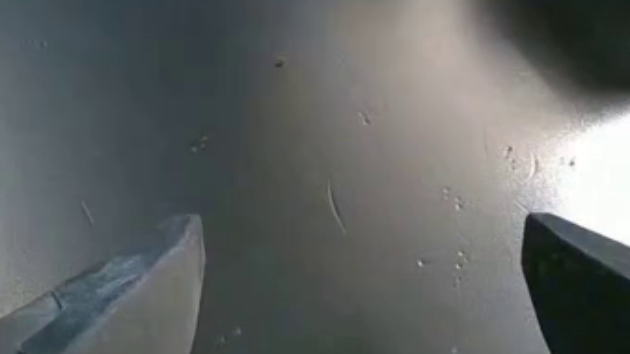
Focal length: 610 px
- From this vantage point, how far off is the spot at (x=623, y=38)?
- approximately 8.5 in
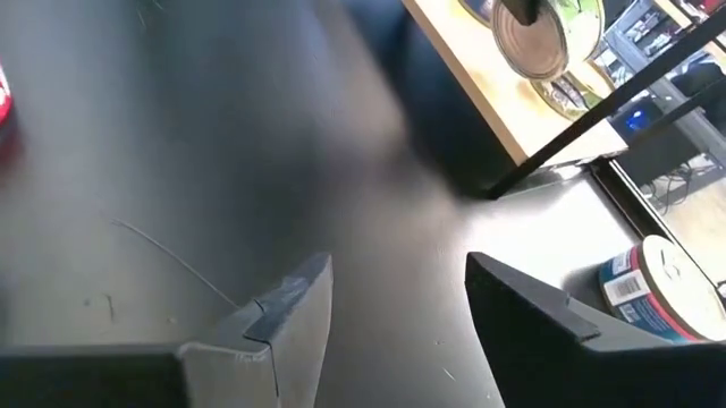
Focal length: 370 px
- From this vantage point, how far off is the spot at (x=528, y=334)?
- approximately 2.9 in
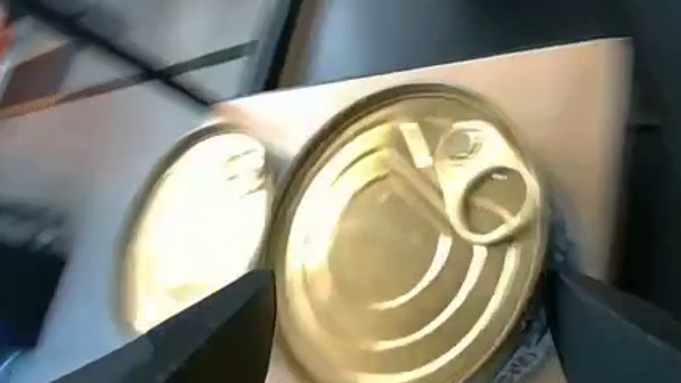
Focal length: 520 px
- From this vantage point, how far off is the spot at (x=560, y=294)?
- approximately 3.8 in
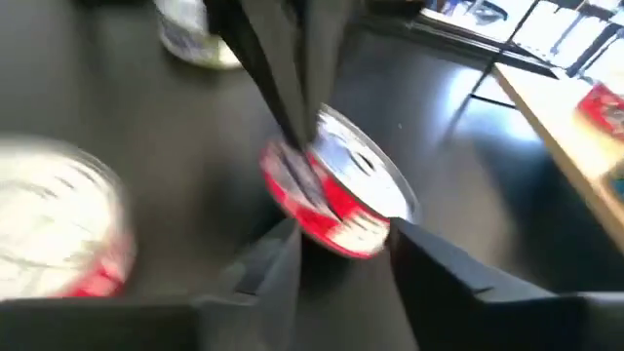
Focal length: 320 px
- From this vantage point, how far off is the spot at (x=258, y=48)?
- approximately 5.1 in
